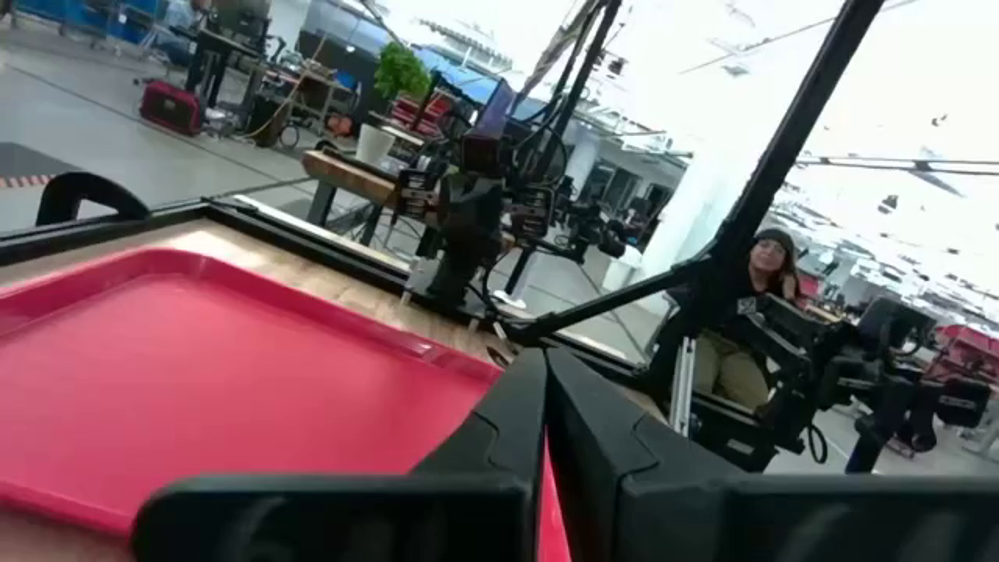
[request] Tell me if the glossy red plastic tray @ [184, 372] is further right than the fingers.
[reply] Nope.
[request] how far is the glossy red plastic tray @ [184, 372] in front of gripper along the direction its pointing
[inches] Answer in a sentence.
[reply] To be level with the glossy red plastic tray @ [184, 372], the gripper must still advance 10.0 inches.
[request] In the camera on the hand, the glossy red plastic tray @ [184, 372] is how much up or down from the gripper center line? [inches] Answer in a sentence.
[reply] Relative to where the jaws point in the wrist view, the glossy red plastic tray @ [184, 372] is 5.8 inches down.
